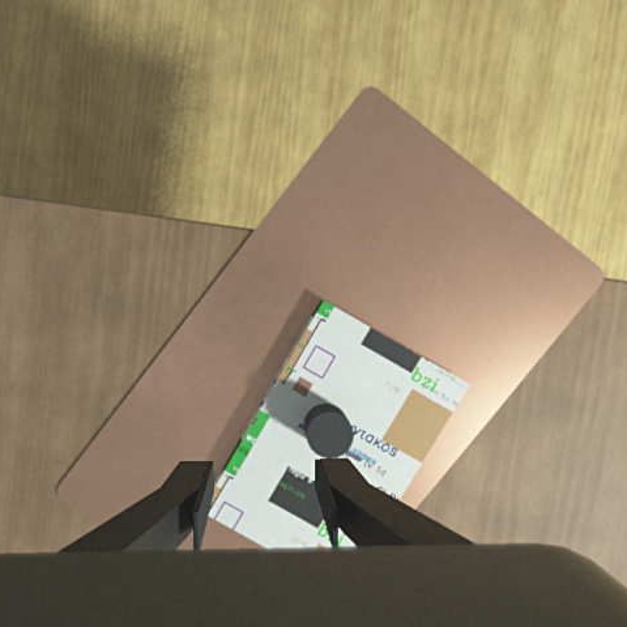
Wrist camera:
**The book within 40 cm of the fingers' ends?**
Yes

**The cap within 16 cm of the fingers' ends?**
No

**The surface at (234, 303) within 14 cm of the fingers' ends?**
No

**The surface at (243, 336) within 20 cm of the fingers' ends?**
No

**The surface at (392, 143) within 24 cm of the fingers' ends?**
No

